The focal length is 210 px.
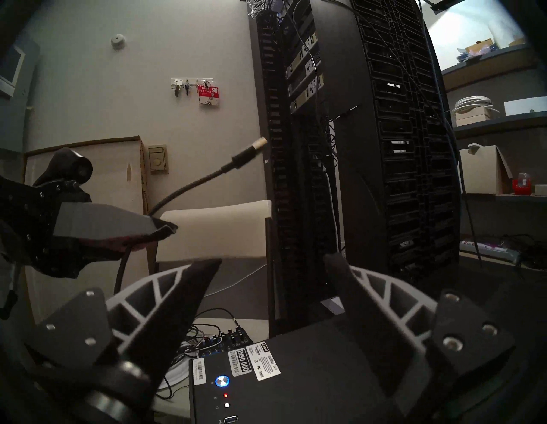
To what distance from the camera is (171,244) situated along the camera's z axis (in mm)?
797

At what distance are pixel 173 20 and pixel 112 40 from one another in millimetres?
345

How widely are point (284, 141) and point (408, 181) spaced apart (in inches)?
27.49

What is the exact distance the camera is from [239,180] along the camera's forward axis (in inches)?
43.59

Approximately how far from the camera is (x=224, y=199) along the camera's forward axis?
1084mm

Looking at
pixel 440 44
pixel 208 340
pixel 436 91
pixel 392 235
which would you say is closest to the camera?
pixel 392 235

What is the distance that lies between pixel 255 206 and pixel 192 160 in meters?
0.46

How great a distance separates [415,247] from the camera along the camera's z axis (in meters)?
0.45

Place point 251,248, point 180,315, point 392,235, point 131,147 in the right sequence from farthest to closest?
point 131,147 > point 251,248 > point 392,235 > point 180,315

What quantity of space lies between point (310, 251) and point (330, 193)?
1.101 feet

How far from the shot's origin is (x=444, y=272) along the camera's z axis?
1.398ft

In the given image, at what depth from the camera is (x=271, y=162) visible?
1.02m

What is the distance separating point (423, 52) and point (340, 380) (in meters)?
0.74

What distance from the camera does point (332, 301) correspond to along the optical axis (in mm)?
1002

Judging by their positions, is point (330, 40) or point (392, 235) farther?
point (330, 40)

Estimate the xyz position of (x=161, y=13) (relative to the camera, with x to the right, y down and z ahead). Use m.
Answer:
(-0.604, -1.075, 0.915)

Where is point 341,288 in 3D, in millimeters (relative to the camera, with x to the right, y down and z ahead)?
(32, 37, 90)

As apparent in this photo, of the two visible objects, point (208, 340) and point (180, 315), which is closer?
point (180, 315)

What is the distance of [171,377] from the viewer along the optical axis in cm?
44.8

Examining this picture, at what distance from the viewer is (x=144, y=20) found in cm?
88.7

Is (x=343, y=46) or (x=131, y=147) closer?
(x=343, y=46)

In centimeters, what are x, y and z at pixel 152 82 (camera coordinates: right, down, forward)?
(-58.8, -62.1, 93.7)

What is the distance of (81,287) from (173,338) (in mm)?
1023
